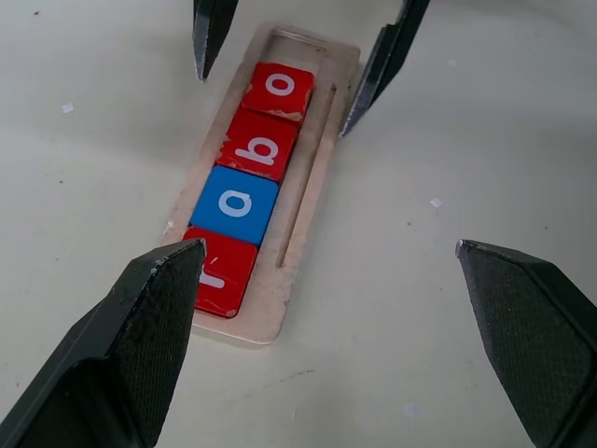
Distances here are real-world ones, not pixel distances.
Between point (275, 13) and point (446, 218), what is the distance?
0.510 feet

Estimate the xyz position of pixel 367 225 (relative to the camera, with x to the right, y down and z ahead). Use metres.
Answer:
(0.032, 0.000, 0.171)

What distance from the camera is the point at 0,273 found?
15.1 cm

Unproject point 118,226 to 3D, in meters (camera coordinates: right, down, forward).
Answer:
(-0.080, 0.000, 0.163)

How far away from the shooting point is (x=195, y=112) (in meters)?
0.188

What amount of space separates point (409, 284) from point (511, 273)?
83mm

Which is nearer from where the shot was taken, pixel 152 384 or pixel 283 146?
pixel 152 384

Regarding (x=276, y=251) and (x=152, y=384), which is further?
(x=276, y=251)

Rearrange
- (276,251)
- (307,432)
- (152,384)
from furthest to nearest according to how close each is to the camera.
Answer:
(276,251)
(307,432)
(152,384)

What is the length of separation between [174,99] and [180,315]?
0.142 meters

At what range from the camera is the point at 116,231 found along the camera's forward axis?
162mm

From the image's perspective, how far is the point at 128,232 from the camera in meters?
0.162

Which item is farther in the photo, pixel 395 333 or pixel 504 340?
pixel 395 333

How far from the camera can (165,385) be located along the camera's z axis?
0.074 m

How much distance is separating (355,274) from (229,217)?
0.060 m

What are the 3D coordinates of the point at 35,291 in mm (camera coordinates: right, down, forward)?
(-108, 27, 149)

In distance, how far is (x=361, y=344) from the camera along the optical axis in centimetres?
14.8

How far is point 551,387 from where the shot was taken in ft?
0.217

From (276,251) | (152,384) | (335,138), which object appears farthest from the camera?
(335,138)

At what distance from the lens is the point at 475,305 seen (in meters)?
0.094

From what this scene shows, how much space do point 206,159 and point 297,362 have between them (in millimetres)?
100

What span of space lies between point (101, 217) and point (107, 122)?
51 mm

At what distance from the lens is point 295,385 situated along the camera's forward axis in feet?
0.462
